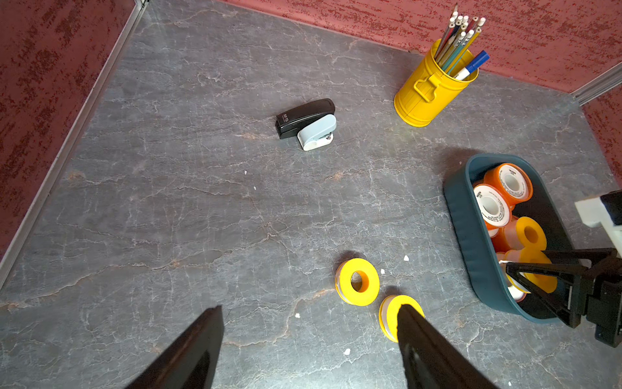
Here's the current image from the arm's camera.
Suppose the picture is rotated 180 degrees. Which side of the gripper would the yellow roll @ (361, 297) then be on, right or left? Left.
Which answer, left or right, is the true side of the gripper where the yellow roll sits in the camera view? Right.
